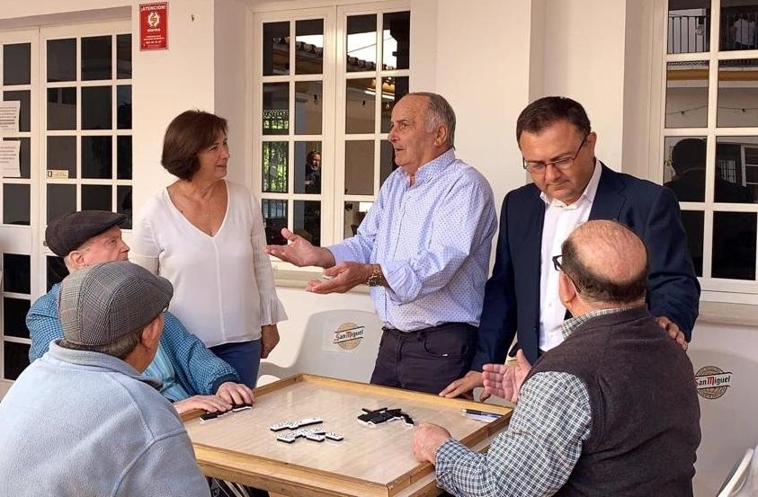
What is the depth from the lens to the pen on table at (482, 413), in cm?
247.7
